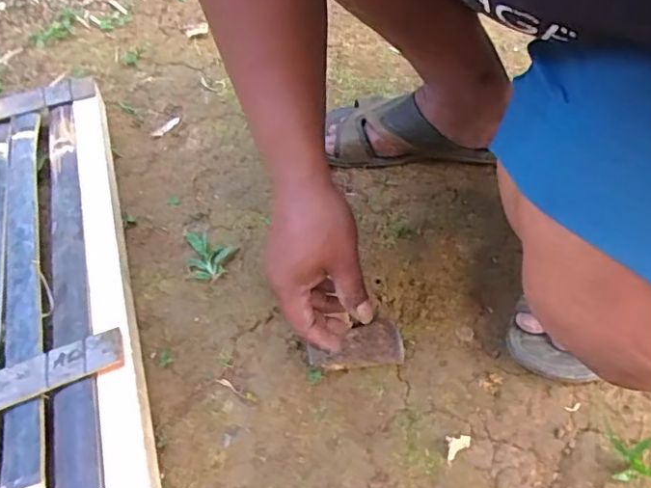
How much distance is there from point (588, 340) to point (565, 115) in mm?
90

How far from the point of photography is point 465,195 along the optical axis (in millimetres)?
646

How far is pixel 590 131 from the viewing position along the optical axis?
0.655ft

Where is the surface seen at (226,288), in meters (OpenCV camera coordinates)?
(-0.103, 0.046, 0.591)

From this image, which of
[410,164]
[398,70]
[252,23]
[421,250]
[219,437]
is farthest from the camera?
[398,70]

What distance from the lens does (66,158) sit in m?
0.671

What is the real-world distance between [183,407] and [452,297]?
280 millimetres

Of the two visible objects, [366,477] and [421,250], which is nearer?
[366,477]

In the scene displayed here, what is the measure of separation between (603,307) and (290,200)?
0.267 meters

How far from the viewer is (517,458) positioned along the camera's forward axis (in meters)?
0.468

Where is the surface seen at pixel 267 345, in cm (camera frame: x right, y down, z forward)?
(-5.5, 9.8, 54.9)

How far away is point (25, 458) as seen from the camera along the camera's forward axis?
448 millimetres

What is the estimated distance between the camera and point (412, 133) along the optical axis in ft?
2.106

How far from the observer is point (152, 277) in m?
0.613

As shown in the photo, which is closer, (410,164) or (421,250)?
(421,250)

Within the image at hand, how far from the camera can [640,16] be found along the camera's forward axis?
179 mm

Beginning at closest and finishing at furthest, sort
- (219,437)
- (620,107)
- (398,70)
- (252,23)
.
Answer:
(620,107) < (252,23) < (219,437) < (398,70)

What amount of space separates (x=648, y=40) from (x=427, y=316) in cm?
39.8

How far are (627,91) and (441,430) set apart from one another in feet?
1.190

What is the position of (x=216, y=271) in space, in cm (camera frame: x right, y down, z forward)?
(-11.6, 2.9, 60.4)

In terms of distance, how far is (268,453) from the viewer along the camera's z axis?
0.483 meters

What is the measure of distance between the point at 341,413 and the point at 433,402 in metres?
0.082

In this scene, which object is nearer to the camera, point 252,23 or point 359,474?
point 252,23
